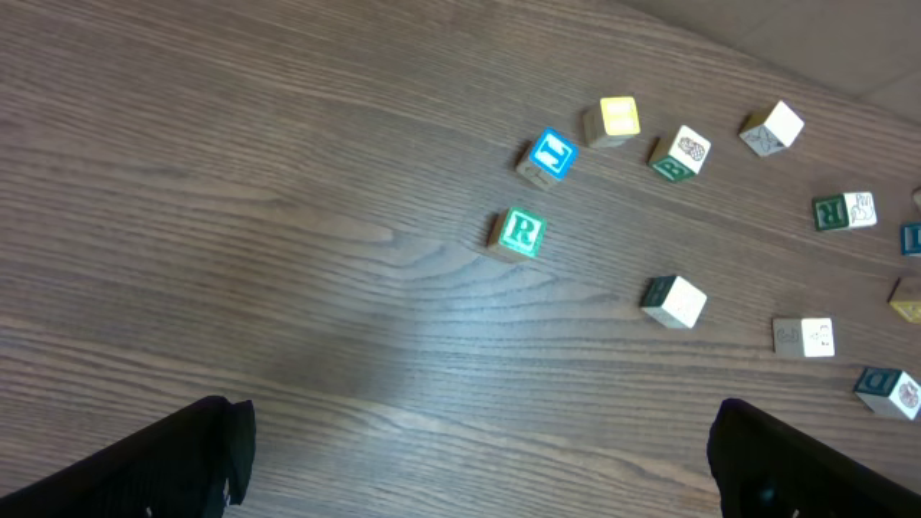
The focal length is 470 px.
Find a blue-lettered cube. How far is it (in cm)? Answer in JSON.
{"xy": [544, 164], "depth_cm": 34.3}
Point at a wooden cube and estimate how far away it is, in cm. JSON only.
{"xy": [887, 387], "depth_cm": 39.5}
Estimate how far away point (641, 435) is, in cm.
36.8
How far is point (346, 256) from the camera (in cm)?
33.6
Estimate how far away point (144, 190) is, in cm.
31.3
